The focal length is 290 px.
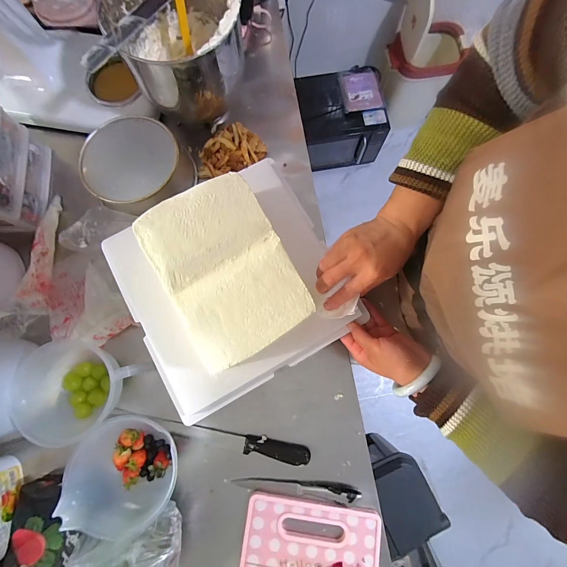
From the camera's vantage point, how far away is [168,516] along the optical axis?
442 millimetres

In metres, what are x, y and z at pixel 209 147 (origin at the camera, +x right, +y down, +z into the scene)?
(-0.156, -0.285, 0.610)

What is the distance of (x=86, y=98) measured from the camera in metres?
0.597

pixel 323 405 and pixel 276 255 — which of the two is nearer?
pixel 276 255

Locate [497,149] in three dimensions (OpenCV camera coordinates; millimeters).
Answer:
(175, -110, 238)

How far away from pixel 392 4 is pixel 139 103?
995mm

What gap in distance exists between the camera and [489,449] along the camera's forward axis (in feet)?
1.040

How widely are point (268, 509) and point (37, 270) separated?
0.609m

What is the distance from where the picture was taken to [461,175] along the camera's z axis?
280 millimetres

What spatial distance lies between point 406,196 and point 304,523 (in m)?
0.536

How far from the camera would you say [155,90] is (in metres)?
0.513

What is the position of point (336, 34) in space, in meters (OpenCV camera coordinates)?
(0.193, -0.899, 1.050)

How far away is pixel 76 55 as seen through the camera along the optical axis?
618mm

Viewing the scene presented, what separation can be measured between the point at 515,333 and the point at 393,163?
132.6cm

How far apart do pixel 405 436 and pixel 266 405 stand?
924 millimetres

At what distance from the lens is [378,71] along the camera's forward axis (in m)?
1.184

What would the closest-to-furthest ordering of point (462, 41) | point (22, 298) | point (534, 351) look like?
point (534, 351), point (22, 298), point (462, 41)

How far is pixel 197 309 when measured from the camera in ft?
1.143

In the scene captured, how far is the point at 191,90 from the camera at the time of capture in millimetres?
629

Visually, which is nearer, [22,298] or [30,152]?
[22,298]

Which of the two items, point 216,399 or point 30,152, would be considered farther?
point 30,152

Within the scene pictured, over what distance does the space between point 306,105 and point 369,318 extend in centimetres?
105.0

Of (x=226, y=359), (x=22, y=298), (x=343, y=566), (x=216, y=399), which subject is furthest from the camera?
(x=22, y=298)
